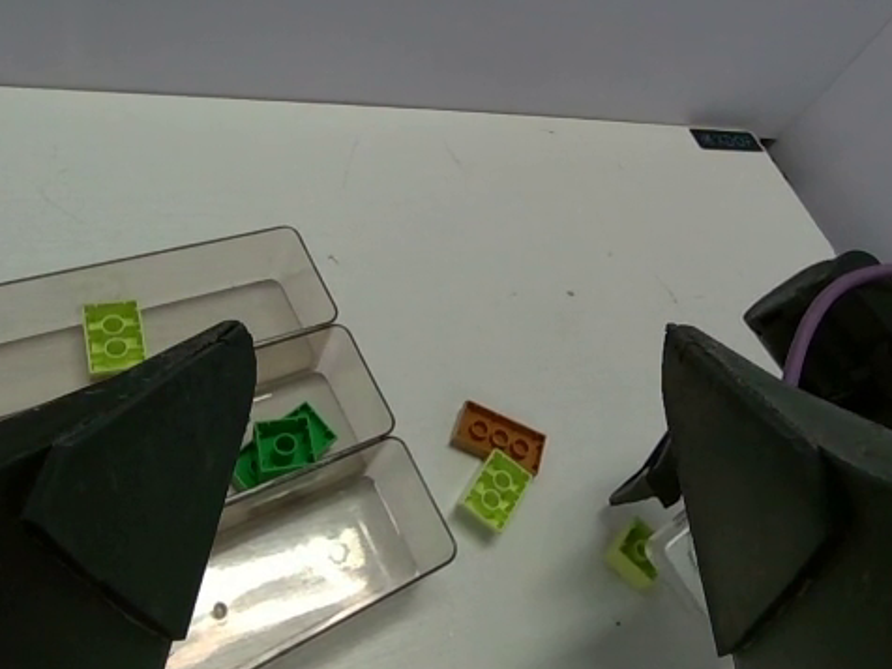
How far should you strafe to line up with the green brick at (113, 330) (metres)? left: 0.217 m
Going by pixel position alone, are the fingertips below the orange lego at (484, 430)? no
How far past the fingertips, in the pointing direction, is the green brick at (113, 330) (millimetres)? 162 mm
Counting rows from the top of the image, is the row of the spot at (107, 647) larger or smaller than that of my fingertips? larger
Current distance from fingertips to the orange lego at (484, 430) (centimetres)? 37.9 cm
